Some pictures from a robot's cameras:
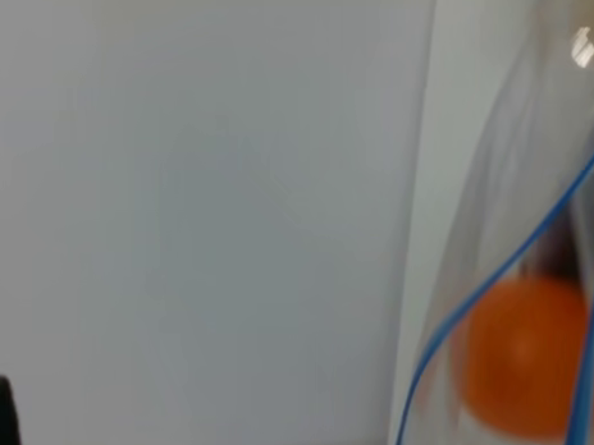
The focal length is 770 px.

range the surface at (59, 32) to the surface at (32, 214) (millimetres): 104
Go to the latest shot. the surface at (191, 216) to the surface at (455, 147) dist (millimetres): 160
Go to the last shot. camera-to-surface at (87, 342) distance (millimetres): 474
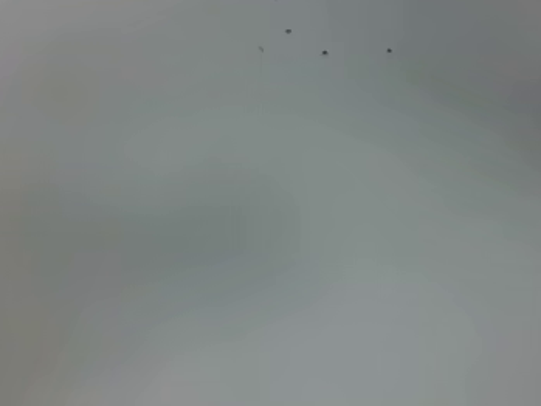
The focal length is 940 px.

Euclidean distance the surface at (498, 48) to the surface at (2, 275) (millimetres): 281
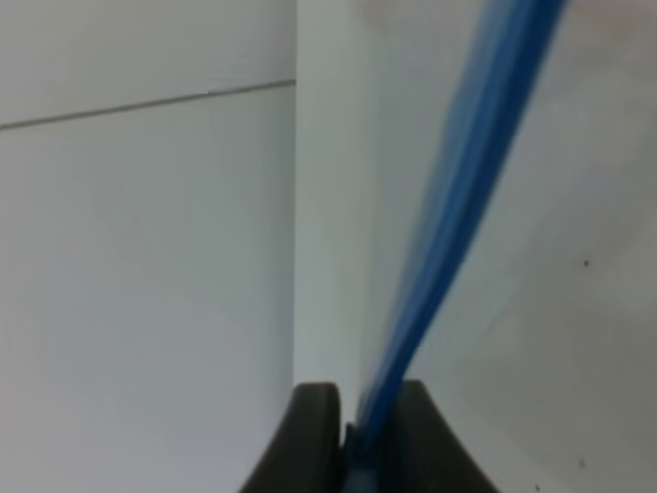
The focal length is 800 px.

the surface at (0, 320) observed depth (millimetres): 474
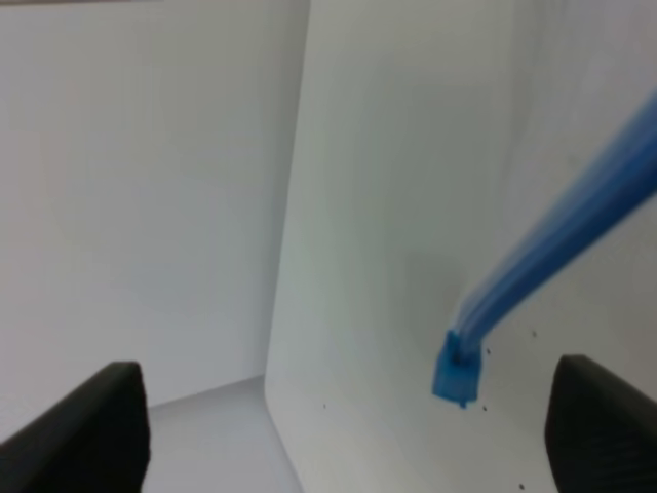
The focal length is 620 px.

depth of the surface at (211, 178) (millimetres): 470
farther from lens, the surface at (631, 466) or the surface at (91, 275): surface at (91, 275)
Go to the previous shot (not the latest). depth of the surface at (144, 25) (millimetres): 407
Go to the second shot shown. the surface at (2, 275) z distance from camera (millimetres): 451
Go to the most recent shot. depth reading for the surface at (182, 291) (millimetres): 526
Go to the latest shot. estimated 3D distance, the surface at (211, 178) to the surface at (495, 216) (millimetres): 287
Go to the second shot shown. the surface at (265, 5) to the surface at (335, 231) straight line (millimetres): 144
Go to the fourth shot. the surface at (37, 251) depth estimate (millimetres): 457
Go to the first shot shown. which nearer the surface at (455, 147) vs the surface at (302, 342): surface at (455, 147)
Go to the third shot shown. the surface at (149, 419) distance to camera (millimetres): 535
